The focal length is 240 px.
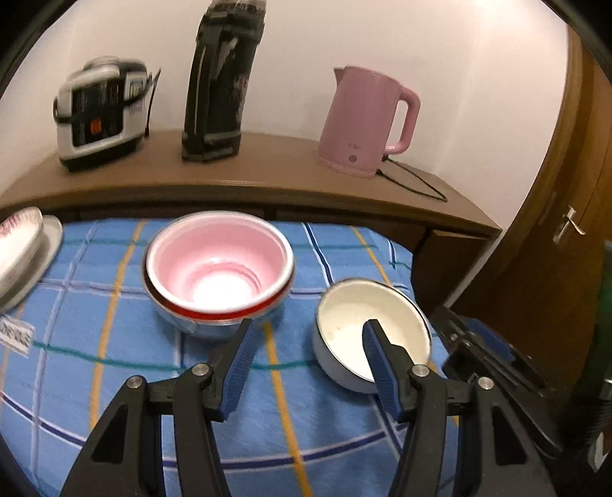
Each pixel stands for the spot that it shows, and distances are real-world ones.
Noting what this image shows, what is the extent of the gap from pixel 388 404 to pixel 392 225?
0.406m

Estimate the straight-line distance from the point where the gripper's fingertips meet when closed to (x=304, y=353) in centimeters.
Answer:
7.6

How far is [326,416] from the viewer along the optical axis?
15.3 centimetres

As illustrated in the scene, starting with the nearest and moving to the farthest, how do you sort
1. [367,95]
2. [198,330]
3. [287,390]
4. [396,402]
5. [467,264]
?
1. [396,402]
2. [198,330]
3. [287,390]
4. [367,95]
5. [467,264]

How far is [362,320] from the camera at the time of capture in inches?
8.71

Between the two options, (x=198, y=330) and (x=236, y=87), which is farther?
(x=236, y=87)

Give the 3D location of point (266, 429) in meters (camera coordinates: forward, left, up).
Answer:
(0.136, 0.030, -0.119)

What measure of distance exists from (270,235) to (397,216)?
0.303 metres

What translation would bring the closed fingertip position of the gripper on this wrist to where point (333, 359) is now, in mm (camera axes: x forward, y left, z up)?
(18, -17, -30)

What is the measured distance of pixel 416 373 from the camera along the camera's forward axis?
0.071m

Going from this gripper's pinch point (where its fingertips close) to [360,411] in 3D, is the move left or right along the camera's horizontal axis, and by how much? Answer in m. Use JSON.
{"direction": "right", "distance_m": 0.043}

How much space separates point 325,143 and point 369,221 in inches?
7.49

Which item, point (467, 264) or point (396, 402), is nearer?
point (396, 402)

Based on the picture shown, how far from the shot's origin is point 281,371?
176mm

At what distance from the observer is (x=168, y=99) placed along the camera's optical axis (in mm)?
448

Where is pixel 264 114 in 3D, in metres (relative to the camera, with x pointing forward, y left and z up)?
(0.567, 0.126, 0.427)

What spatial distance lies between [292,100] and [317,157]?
260mm

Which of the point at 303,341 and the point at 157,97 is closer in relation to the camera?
the point at 303,341

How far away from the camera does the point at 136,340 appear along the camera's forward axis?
0.512 feet

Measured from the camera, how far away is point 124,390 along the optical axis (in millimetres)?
55

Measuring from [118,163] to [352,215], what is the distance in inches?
17.61

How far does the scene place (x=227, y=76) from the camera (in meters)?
0.264

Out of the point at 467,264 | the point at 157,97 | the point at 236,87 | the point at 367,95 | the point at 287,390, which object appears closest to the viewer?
the point at 287,390

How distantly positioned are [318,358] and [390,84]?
479 mm

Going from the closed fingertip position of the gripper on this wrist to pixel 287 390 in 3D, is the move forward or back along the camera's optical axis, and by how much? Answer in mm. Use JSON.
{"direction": "forward", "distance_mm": 34}

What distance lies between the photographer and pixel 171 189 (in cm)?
27.8

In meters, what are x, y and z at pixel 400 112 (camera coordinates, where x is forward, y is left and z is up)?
(0.629, -0.310, 0.505)
